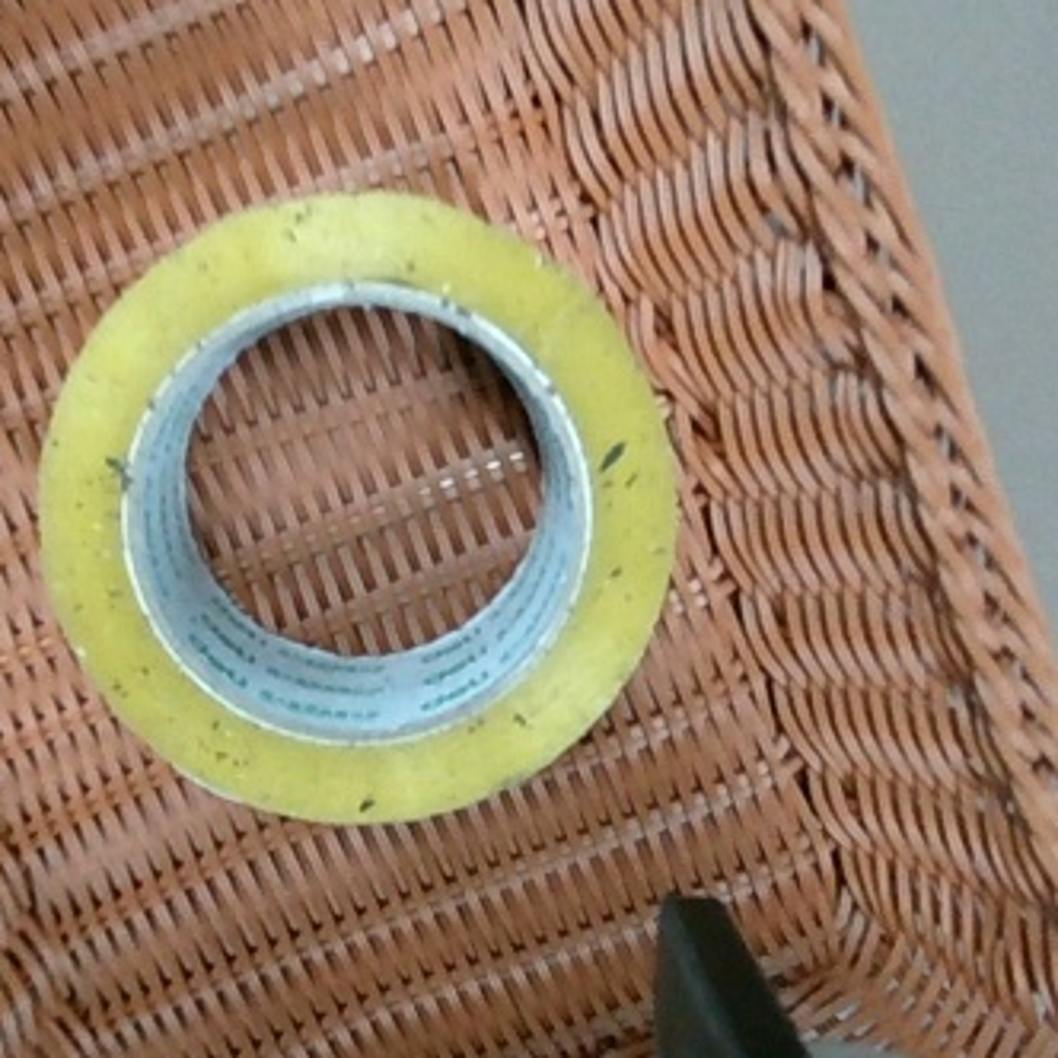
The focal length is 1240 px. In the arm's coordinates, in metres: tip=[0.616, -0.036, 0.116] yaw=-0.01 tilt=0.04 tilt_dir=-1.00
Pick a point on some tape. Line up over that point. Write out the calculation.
Tape: pixel (626, 549)
Where the gripper would land: (309, 797)
Offset right in the picture ≈ 0.057 m
Offset up in the picture ≈ 0.045 m
Picture right, in the arm's axes = (cos(yaw), sin(yaw)) = (cos(-0.01), sin(-0.01)) = (1.000, -0.010)
Picture up, in the arm's axes = (-sin(yaw), cos(yaw)) = (0.010, 1.000)
Move = offset right × picture right + offset up × picture up = 0.057 × (1.000, -0.010) + 0.045 × (0.010, 1.000) = (0.057, 0.044) m
Target = tip + move = (0.616, -0.036) + (0.057, 0.044) = (0.673, 0.008) m
Length of the move = √(0.057² + 0.044²) = 0.072 m
Already lined up (within 0.02 m)? 0.072 ≥ 0.02, so no
